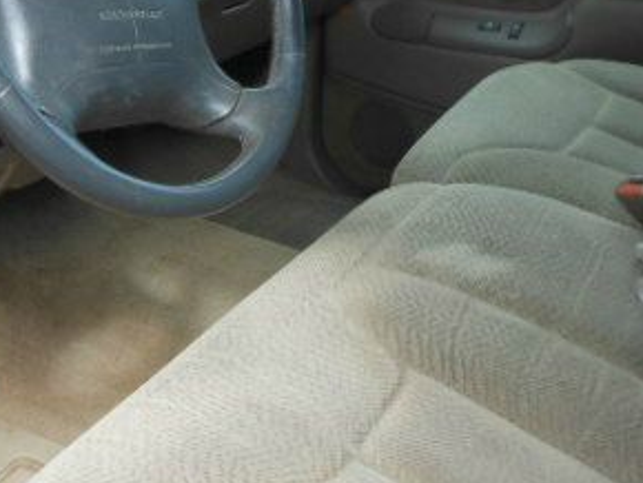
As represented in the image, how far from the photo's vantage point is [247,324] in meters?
1.06

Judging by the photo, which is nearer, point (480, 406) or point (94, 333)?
point (480, 406)

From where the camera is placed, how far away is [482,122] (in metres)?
1.57

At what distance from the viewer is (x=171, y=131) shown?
7.18ft

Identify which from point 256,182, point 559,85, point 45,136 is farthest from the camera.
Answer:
point 559,85

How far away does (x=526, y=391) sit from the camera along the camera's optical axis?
40.9 inches

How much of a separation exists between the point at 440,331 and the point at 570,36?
125 cm

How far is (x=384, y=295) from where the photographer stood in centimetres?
112

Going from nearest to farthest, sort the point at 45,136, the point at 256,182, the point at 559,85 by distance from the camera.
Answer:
the point at 45,136 < the point at 256,182 < the point at 559,85

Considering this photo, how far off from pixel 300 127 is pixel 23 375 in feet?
3.17

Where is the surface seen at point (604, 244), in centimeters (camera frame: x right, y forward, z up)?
(33, 130, 0)

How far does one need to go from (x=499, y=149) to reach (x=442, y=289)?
0.40 metres

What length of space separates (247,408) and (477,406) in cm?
22

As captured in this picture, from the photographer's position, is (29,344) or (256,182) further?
(29,344)

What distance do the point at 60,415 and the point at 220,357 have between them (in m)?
0.74

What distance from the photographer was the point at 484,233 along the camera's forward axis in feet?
4.17

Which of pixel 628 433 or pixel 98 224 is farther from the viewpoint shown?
pixel 98 224

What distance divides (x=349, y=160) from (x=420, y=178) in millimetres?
1041

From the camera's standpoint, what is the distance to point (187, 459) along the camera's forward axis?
867mm

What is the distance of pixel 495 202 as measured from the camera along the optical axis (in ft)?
4.41

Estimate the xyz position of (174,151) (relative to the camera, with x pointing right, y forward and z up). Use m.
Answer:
(-0.29, 2.18, 0.18)

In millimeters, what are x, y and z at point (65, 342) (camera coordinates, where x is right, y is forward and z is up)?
(-410, 1745, -162)

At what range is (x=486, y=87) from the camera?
172cm
